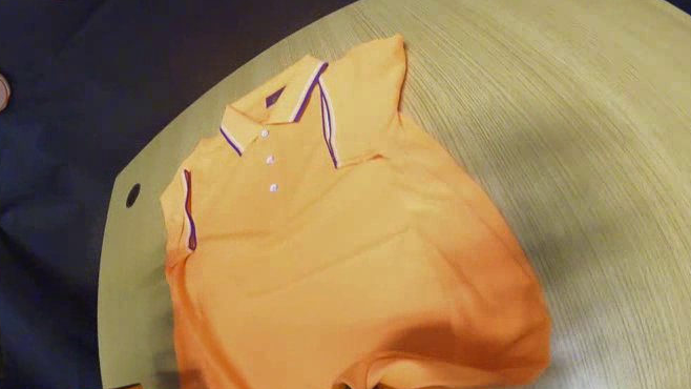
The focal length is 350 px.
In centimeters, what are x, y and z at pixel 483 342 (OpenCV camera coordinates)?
(8.5, 9.9, 17.4)

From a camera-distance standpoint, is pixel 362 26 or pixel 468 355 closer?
pixel 468 355

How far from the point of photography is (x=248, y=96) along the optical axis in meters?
0.453

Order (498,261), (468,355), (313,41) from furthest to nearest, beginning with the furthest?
(313,41) → (498,261) → (468,355)

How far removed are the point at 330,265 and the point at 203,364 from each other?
0.576 ft

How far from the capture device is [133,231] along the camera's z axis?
0.505 metres

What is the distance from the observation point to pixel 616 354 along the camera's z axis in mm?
128

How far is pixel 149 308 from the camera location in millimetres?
385

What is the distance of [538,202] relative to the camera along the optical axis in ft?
0.664

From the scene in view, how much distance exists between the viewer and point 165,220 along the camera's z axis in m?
0.438

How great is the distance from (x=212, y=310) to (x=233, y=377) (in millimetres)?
78

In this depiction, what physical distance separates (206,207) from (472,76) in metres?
0.335

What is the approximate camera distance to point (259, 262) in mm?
290

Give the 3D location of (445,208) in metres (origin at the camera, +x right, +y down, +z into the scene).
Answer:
(0.070, 0.010, 0.229)

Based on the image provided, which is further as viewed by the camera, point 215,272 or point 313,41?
point 313,41

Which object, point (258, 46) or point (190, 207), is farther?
point (258, 46)

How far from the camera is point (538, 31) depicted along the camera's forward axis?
0.274 m

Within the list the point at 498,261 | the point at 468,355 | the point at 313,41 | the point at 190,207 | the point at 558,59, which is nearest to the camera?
the point at 468,355

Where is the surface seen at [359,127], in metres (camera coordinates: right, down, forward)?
(0.013, -0.071, 0.309)

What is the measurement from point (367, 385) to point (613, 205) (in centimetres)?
19.8

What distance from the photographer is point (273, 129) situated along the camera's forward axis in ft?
1.253

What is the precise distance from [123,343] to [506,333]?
535 mm

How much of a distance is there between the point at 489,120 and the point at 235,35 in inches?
17.89
